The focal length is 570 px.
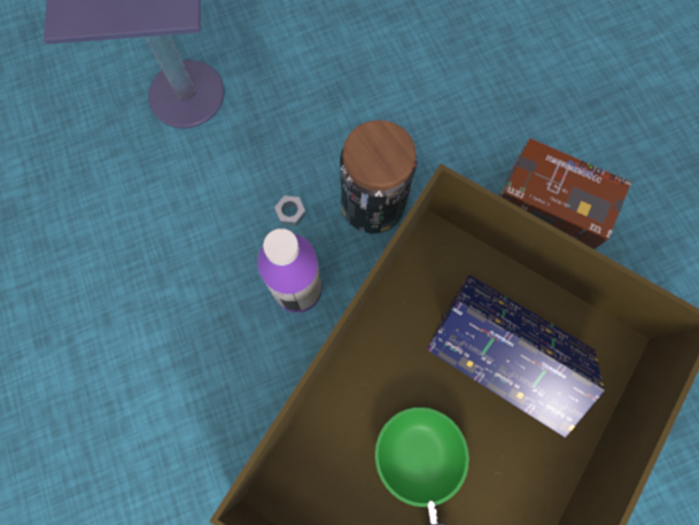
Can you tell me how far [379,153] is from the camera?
0.552 m

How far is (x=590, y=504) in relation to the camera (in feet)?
1.839

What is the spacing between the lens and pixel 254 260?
0.677m

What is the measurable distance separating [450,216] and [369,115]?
175 mm

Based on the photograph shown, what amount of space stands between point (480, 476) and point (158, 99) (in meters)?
0.596

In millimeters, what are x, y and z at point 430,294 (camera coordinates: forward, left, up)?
(664, -95, -37)

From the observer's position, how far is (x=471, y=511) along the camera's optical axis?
1.983ft

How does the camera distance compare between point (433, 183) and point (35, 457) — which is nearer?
point (433, 183)

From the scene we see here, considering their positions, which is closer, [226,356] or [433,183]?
[433,183]

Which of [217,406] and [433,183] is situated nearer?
[433,183]

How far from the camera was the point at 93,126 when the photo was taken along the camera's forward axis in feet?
2.368

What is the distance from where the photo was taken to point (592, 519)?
54.0 centimetres

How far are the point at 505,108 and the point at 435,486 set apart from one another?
0.464m

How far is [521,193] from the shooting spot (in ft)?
2.086

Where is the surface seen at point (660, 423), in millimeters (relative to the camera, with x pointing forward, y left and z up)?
(526, -281, -145)

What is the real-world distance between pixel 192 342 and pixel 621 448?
18.27 inches

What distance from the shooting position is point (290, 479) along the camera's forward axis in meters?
0.611
